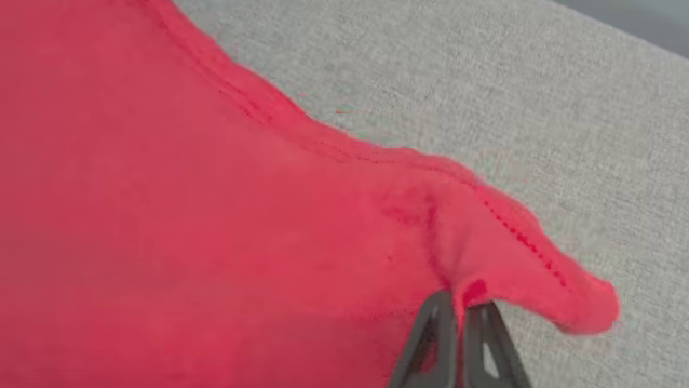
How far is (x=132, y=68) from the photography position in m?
0.238

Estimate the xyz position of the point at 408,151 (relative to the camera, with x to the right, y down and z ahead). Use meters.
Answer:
(0.027, -0.017, 0.221)

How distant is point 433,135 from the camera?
0.748 ft

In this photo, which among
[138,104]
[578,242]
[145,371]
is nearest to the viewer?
[145,371]

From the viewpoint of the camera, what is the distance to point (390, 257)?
190mm

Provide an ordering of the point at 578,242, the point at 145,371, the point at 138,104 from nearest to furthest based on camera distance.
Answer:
the point at 145,371 < the point at 578,242 < the point at 138,104

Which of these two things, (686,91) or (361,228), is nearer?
(361,228)

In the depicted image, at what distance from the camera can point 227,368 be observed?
18.2 centimetres

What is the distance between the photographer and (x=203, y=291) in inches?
7.74

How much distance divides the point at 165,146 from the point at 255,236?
5.2cm

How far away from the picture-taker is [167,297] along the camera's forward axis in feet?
0.643

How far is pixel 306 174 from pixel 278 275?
42 mm

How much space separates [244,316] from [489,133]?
0.126 meters

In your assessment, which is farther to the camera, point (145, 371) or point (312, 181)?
point (312, 181)

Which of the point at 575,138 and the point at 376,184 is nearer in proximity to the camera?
the point at 376,184

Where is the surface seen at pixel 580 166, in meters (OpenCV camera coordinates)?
(0.103, -0.012, 0.222)

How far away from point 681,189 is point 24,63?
28.2 cm

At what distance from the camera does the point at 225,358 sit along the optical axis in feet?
0.600

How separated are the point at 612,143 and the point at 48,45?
242mm

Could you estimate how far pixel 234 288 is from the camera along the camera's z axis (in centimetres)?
19.5

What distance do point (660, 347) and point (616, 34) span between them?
0.157 m

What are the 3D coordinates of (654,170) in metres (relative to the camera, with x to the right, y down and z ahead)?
(0.139, -0.012, 0.222)

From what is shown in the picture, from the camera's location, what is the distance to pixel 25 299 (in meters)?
0.198
